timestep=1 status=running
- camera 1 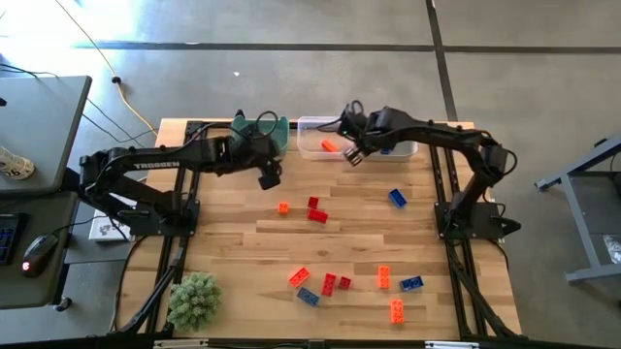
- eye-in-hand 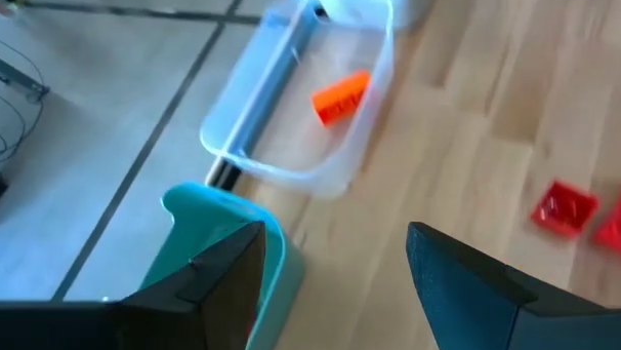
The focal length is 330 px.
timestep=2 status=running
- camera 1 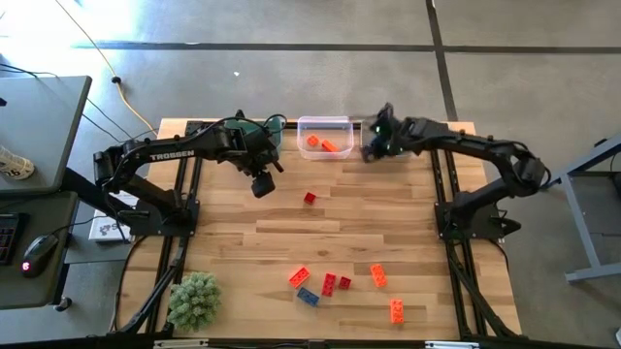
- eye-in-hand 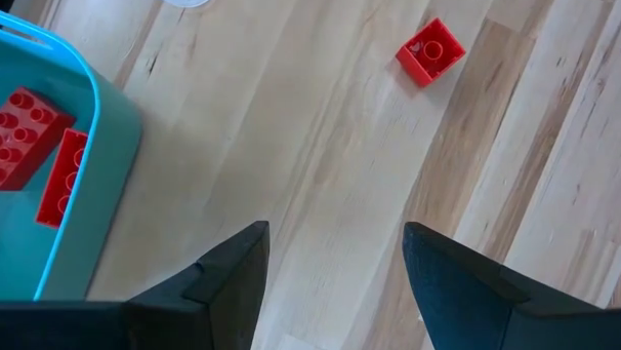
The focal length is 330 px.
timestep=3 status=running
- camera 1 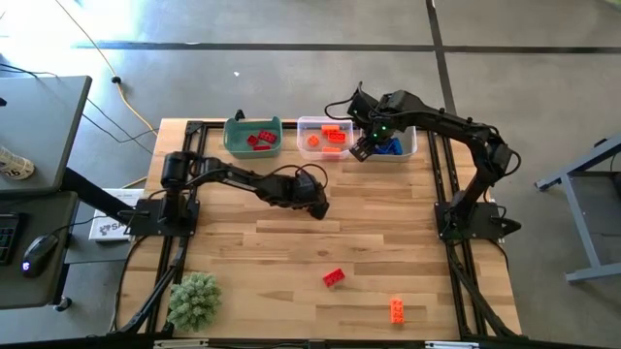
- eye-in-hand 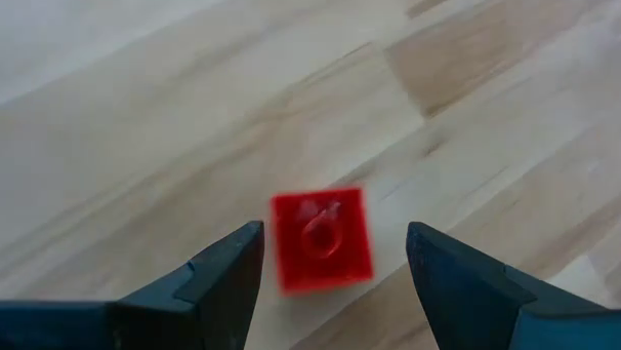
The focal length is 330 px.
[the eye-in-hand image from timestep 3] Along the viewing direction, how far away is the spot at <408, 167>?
~0.142 m

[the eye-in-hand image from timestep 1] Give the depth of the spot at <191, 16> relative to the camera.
~2.028 m

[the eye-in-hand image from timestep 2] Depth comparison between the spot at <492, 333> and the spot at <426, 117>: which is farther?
the spot at <426, 117>

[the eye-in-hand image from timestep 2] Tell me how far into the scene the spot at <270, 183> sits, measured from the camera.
~0.241 m

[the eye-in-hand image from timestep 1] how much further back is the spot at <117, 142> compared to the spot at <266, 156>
~1.392 m

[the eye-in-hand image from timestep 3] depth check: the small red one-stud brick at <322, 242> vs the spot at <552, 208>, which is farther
the spot at <552, 208>

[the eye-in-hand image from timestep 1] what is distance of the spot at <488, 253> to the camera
~0.265 m

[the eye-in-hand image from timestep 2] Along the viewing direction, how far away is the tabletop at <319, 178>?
~0.243 m

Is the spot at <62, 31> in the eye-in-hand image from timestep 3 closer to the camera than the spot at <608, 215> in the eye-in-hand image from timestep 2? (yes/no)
yes

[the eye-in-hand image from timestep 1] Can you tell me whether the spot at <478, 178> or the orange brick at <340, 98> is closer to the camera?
the spot at <478, 178>

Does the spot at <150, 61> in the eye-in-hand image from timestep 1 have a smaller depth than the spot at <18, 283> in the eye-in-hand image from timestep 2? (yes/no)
no

